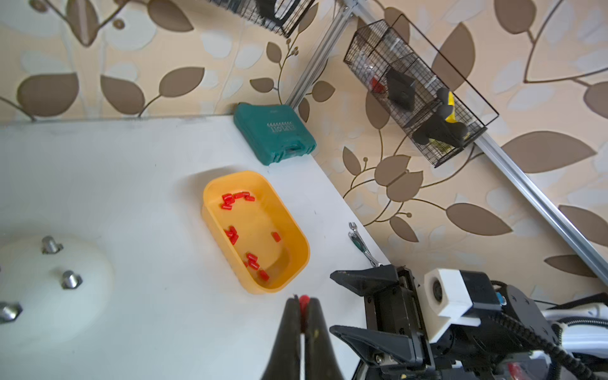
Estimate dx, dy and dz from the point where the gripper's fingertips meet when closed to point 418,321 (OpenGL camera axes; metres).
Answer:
(0.124, -0.083, -0.134)

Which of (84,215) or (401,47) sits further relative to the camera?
(401,47)

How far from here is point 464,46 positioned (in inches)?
20.83

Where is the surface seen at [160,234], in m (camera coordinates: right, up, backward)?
(-0.258, -0.076, -0.383)

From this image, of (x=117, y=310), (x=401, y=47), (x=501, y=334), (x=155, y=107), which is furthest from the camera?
(x=401, y=47)

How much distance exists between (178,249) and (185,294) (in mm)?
76

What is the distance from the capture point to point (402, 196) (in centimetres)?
71.6

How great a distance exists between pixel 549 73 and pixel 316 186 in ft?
1.97

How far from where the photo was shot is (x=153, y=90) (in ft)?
1.56

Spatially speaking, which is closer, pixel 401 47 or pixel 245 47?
pixel 245 47

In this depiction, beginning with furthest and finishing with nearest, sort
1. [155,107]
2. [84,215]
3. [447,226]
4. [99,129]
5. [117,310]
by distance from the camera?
[447,226] → [155,107] → [99,129] → [84,215] → [117,310]

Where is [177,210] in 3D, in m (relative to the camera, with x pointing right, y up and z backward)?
(-0.251, -0.039, -0.423)

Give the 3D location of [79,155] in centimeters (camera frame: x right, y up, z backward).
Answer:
(-40.0, 5.7, -37.8)

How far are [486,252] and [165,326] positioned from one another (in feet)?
2.62

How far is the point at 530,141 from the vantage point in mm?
501

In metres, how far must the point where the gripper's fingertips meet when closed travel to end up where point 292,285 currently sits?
0.41

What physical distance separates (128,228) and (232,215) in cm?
18.3

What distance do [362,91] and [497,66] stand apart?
33.8cm

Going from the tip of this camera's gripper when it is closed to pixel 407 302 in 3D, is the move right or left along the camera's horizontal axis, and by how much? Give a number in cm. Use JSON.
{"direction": "right", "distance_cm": 11.6}

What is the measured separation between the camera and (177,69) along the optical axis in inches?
18.80

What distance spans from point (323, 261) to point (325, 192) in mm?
239

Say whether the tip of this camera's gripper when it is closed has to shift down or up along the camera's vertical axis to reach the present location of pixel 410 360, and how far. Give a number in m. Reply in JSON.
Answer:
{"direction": "down", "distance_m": 0.101}

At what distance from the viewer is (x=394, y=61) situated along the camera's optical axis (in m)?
0.59

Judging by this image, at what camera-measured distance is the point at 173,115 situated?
0.56 metres

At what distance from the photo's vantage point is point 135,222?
371mm

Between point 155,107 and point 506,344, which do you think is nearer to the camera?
point 506,344

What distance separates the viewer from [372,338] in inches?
8.33
